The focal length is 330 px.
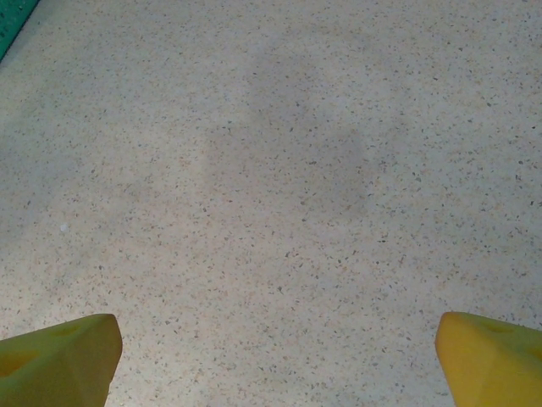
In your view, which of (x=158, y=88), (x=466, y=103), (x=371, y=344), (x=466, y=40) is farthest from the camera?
(x=158, y=88)

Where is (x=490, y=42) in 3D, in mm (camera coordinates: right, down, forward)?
(230, -173, 346)

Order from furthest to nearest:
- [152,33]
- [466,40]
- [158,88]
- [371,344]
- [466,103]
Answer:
[152,33]
[158,88]
[466,40]
[466,103]
[371,344]

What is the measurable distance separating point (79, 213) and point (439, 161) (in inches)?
15.00

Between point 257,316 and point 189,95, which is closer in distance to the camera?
point 257,316

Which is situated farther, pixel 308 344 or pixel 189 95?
pixel 189 95

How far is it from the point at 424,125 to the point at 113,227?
13.30 inches

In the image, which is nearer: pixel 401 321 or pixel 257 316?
pixel 401 321

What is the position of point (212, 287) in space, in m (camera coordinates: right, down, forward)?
(-0.056, 0.075, 0.311)

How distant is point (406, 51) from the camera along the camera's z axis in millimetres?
362

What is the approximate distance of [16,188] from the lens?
0.397 meters

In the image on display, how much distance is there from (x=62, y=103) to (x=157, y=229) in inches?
9.52

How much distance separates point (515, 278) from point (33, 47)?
658mm

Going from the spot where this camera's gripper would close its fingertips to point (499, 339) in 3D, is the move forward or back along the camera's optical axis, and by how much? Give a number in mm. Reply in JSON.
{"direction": "back", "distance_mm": 21}

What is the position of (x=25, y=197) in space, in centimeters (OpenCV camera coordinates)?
(-29.2, -1.1, 38.9)

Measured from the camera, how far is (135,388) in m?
0.292

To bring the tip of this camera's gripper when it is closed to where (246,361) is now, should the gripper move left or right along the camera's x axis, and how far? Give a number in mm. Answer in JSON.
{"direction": "left", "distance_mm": 24}

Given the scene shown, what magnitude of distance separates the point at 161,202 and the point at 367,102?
0.242 metres

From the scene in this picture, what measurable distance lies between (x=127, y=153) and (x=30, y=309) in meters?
0.191

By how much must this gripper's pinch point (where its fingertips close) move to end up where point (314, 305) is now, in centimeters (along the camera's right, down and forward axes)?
(3.5, 5.1, 19.6)

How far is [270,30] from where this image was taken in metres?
0.408

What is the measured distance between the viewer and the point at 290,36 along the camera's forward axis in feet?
1.307

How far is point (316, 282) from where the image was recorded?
11.62 inches

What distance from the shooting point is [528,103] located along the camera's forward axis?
1.036ft

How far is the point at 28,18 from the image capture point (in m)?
0.509

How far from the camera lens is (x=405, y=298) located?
277 mm

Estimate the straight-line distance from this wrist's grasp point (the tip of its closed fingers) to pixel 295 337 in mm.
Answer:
206
